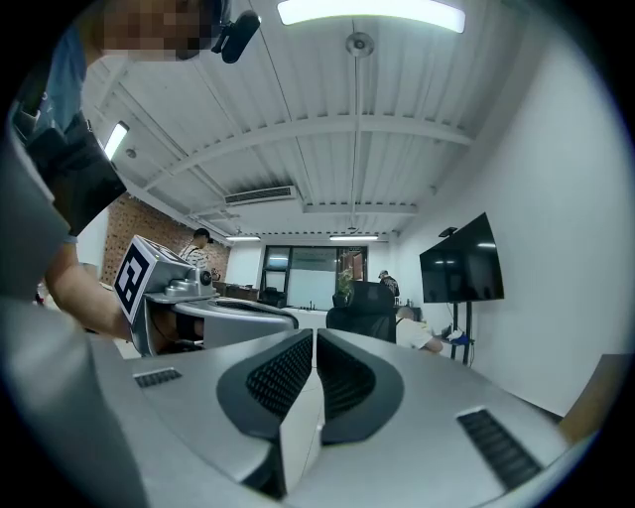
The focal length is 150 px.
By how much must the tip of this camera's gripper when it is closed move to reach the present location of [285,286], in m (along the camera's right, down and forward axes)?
(-0.915, 0.945, 4.161)

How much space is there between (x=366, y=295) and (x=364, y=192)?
2.265 m

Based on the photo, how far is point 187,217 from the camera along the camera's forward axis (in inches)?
120.14

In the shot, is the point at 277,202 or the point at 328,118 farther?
the point at 277,202

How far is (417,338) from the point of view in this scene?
1.008 m

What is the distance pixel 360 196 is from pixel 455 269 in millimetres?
1984

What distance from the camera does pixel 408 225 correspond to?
304.3cm

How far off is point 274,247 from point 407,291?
3.856 meters

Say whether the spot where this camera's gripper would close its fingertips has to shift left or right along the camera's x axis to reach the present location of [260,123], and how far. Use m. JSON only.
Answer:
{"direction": "left", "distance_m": 0.651}

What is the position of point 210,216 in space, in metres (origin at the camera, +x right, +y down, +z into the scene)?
(-2.680, -0.898, 3.279)

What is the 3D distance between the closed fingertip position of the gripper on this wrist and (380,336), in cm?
77.8

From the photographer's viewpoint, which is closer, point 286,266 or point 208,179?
point 208,179

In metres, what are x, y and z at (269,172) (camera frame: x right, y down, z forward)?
(-0.758, -1.284, 2.173)

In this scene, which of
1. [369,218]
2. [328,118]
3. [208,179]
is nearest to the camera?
[328,118]

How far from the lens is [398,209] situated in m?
2.639

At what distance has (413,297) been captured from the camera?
2685 millimetres

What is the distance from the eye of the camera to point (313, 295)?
13.665ft

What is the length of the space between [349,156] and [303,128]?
781mm

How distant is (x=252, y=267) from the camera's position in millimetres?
4311

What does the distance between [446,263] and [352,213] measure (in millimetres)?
1878

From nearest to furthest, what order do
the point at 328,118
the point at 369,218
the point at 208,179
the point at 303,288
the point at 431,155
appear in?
the point at 328,118, the point at 431,155, the point at 208,179, the point at 369,218, the point at 303,288

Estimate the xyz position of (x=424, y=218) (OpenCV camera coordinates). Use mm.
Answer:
(1976, -616, 2376)

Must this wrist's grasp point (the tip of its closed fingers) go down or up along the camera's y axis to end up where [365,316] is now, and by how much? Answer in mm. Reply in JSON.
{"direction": "down", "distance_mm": 271}

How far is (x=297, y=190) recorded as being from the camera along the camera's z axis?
2.418m

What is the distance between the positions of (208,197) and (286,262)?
8.727 ft

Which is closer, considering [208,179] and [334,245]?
[208,179]

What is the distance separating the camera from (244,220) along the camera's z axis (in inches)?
143.88
